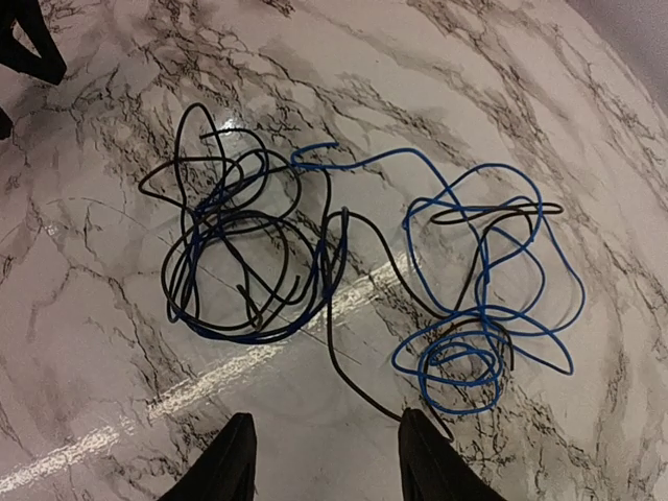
Compute the depth of the surface at (285, 224) in camera coordinates. (Unit: millimeters)
Answer:
~184 mm
Checking: how far is the surface at (39, 220) from my camera right now in millimeters?
Answer:
~178 mm
Compute the depth of the surface at (240, 453) in camera coordinates. (Unit: millimeters)
Answer:
~79 mm
Distance between the surface at (240, 453) and the surface at (171, 460) please
(Unit: millimeters)
Answer:
~105 mm
In this picture, how far from the camera is the surface at (171, 460) in millimeters?
Answer:
~149 mm
